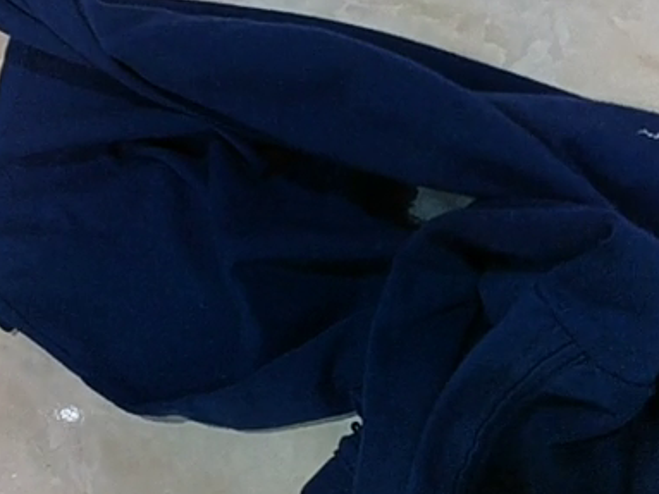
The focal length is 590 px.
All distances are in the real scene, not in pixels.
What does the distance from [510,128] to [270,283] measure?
4.12 inches

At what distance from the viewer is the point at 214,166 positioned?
23.1 cm

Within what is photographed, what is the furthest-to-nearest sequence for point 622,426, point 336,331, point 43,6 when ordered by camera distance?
point 43,6, point 336,331, point 622,426

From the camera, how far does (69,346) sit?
24.6 cm

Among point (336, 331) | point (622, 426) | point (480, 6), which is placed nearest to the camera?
point (622, 426)

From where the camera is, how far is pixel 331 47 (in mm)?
164

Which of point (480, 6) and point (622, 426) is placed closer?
point (622, 426)

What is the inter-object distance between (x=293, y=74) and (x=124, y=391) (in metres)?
0.15

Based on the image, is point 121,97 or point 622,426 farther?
point 121,97

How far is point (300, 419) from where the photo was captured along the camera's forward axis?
203mm

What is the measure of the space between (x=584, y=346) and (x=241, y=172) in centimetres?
15.4

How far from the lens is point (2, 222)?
26.7 cm

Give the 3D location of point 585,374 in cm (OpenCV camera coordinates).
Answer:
(5.2, 2.6, 10.9)

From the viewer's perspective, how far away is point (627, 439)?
0.364 feet

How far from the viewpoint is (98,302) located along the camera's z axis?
24.4cm

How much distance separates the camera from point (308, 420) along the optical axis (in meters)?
0.20

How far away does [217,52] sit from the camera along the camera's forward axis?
191mm

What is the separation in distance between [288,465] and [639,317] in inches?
5.73

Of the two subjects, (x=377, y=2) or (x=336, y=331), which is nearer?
(x=336, y=331)

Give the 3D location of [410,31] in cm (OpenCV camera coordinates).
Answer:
(3.3, -9.1, 23.4)

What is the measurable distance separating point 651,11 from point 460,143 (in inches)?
5.38

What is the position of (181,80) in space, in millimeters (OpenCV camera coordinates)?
(-55, -60, 205)

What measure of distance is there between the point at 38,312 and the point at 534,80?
239mm
